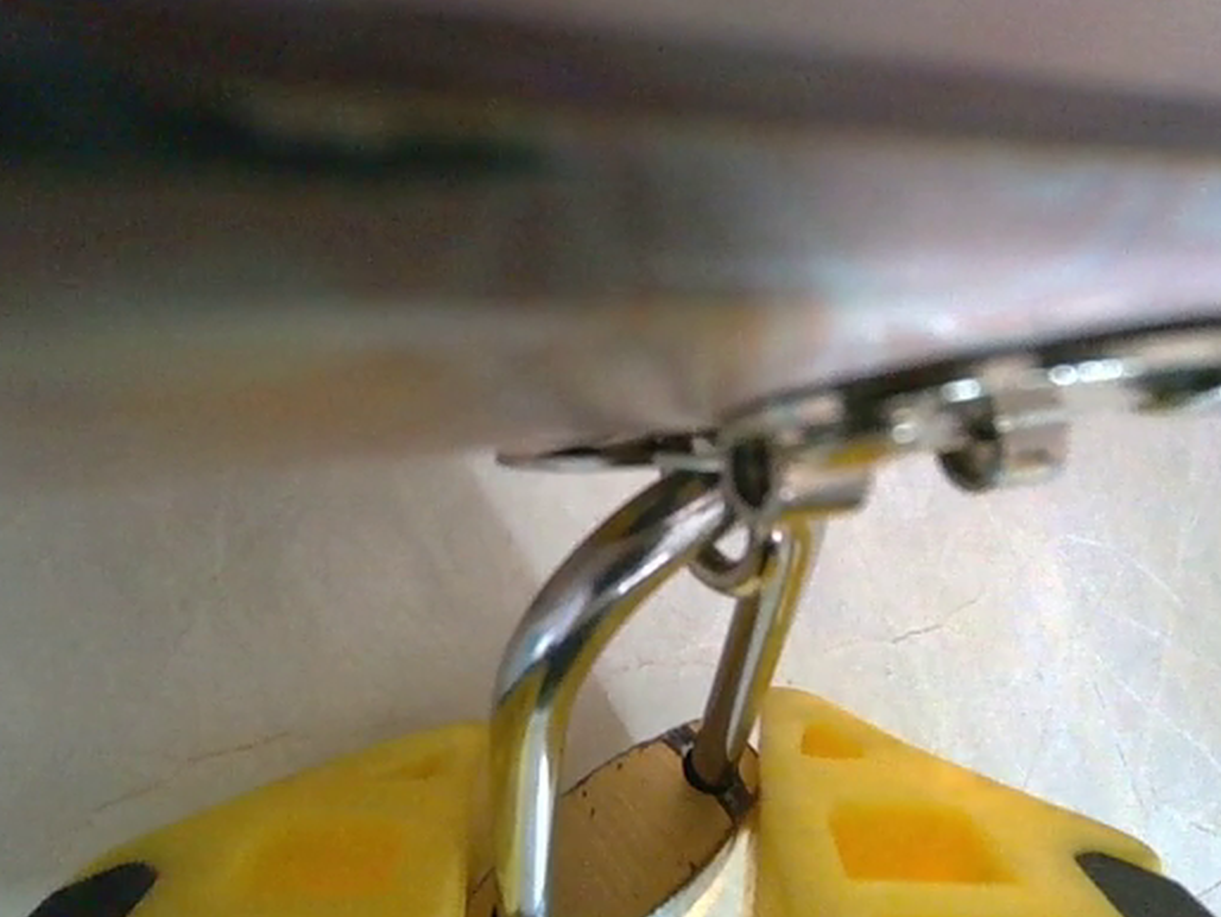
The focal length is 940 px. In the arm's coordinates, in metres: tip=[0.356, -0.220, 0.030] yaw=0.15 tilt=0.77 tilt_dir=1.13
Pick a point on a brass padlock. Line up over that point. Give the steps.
Brass padlock: at (606, 825)
Where the gripper would land: (604, 762)
Gap right in the image ~ -0.006 m
Gap up in the image ~ -0.003 m
Image right, in the arm's axes = (cos(yaw), sin(yaw)) = (cos(0.15), sin(0.15)) = (0.989, 0.149)
Image up, in the arm's axes = (-sin(yaw), cos(yaw)) = (-0.149, 0.989)
Move = gap right * image right + gap up * image up = -0.006 * (0.989, 0.149) + (-0.003) * (-0.149, 0.989) = (-0.005, -0.004) m
Goal = tip + move = (0.356, -0.220) + (-0.005, -0.004) = (0.351, -0.224) m
Length of the move = sqrt((-0.005)**2 + (-0.004)**2) = 0.006 m
Lined up before moving (within 0.02 m)? 0.006 < 0.02, so yes
